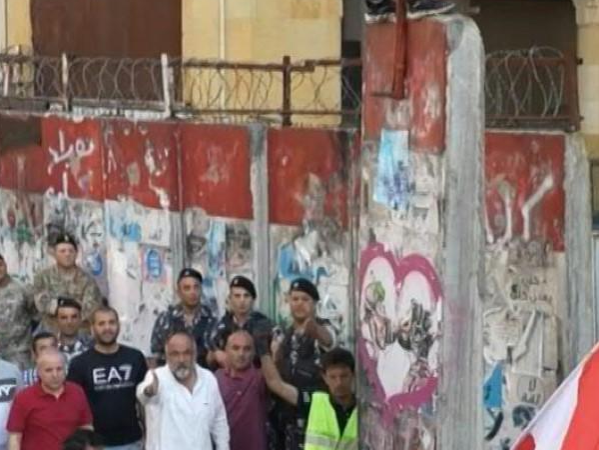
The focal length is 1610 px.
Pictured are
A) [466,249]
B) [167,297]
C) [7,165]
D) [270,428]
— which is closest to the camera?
[466,249]

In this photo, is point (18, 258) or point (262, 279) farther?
point (18, 258)

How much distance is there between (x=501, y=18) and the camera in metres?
22.3

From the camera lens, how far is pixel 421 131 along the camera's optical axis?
339 inches

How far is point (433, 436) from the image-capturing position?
28.0 ft

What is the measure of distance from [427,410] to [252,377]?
7.15 ft

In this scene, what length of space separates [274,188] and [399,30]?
4.07 m

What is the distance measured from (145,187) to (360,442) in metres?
5.24

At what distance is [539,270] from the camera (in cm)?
909

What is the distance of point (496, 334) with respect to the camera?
9409 millimetres

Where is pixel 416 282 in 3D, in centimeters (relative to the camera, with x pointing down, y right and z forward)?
(31, 63, 867)

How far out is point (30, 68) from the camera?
744 inches

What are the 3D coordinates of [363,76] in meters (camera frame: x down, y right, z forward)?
(-0.87, 0.38, 9.37)

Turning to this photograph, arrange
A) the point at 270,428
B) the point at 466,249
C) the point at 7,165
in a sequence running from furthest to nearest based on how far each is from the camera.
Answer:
the point at 7,165
the point at 270,428
the point at 466,249

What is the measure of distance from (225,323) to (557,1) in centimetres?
1211

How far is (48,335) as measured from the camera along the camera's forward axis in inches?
378

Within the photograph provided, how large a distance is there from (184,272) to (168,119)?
88.3 inches

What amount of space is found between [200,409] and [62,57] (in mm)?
6996

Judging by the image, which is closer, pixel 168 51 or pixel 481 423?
pixel 481 423

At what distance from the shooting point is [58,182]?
1539cm

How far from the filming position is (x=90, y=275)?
14244 mm

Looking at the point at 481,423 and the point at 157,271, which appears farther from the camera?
the point at 157,271

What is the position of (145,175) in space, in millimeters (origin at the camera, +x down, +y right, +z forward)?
(-435, -1352, 14140)
